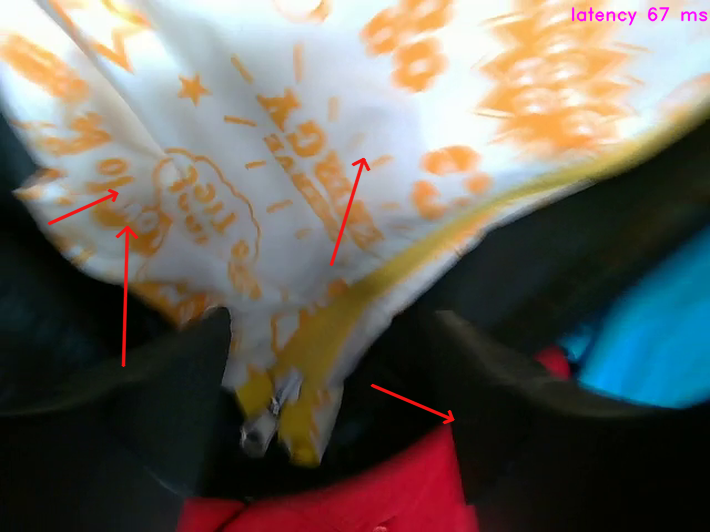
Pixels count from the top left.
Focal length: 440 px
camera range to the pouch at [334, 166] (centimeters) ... 15.1
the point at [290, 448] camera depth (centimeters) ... 17.5
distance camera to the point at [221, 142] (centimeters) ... 13.9
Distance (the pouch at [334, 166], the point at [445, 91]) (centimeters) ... 4.6
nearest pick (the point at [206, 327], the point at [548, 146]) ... point at [206, 327]
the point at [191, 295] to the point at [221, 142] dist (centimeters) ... 5.3
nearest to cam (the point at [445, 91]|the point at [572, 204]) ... point at [445, 91]
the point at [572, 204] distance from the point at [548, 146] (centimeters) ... 2.8
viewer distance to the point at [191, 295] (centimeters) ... 15.1
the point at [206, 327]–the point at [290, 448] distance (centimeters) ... 7.4
